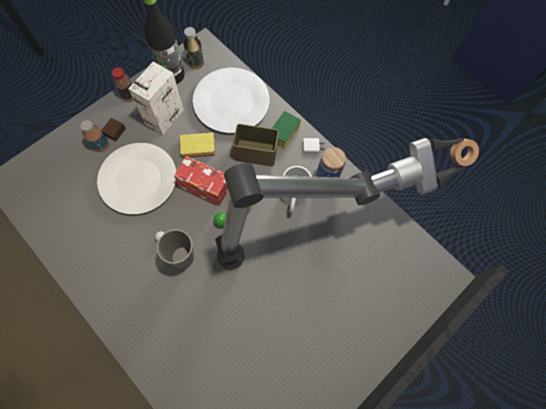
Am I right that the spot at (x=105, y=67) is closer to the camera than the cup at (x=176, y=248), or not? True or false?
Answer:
false
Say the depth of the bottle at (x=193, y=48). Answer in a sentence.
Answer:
The distance between the lens and the bottle at (x=193, y=48) is 121.2 cm.
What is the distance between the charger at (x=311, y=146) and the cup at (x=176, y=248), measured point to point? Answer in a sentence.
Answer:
The charger at (x=311, y=146) and the cup at (x=176, y=248) are 46.6 cm apart.
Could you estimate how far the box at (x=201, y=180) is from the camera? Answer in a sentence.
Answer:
Seen from the camera, the box at (x=201, y=180) lies at a depth of 108.9 cm.
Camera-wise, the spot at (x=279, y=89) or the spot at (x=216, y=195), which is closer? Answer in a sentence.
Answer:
Looking at the spot at (x=279, y=89) and the spot at (x=216, y=195), the camera sits closer to the spot at (x=216, y=195).
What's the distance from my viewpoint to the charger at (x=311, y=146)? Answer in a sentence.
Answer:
Looking through the camera, the charger at (x=311, y=146) is about 119.7 cm away.
